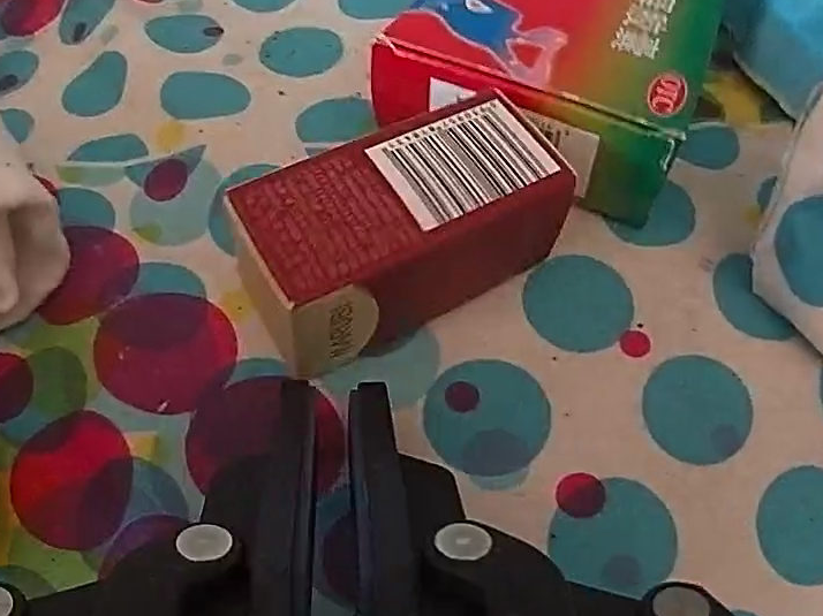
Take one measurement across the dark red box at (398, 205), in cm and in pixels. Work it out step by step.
Physical span ≈ 3.7 cm
Edge pixels: (367, 137), (446, 310)
Span in pixels = √((446 - 367)² + (310 - 137)²) = 190 px
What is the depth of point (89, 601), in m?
0.071
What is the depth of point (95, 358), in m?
0.143
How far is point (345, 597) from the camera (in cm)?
11.0
